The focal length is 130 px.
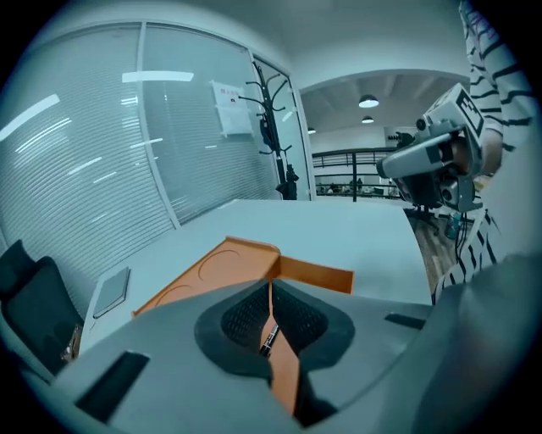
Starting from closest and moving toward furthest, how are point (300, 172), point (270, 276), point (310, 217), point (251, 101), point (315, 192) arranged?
1. point (270, 276)
2. point (310, 217)
3. point (251, 101)
4. point (300, 172)
5. point (315, 192)

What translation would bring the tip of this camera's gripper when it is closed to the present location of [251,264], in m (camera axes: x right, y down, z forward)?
(-0.040, 0.026, 0.094)

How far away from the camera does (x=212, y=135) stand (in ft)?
2.61

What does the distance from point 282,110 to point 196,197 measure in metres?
1.67

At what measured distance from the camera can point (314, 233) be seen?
370 mm

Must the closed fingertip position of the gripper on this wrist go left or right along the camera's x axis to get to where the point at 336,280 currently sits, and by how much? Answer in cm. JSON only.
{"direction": "right", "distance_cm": 9.5}

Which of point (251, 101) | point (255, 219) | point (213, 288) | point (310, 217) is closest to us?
point (213, 288)

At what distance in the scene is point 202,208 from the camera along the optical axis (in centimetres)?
82.7

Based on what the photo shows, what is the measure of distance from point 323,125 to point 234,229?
4.14m

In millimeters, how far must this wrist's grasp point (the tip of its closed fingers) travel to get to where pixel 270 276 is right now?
99

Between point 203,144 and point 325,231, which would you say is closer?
point 325,231

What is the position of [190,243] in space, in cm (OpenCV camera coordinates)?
(-33.3, 11.0, 47.1)

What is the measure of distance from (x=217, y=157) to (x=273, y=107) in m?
1.18

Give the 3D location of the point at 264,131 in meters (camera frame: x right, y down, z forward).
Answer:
(-0.050, -0.676, 0.904)

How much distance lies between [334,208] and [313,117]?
13.014 ft

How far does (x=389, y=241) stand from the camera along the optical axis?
0.26m

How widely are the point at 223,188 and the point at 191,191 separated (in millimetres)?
242

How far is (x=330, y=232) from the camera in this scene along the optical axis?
1.164 ft

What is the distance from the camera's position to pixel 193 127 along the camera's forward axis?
68.1 centimetres

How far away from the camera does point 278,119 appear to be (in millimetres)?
1449

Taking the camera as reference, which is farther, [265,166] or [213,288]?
[265,166]

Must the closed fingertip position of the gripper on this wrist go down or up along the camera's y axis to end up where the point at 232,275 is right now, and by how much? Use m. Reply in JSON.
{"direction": "down", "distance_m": 0.040}

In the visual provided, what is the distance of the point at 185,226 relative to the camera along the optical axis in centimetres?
67.5

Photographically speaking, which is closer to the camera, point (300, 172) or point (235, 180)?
point (235, 180)

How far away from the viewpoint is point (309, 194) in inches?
92.83

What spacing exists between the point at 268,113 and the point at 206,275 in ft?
3.61

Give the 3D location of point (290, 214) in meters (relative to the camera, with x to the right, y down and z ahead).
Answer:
(0.081, -0.012, 0.534)
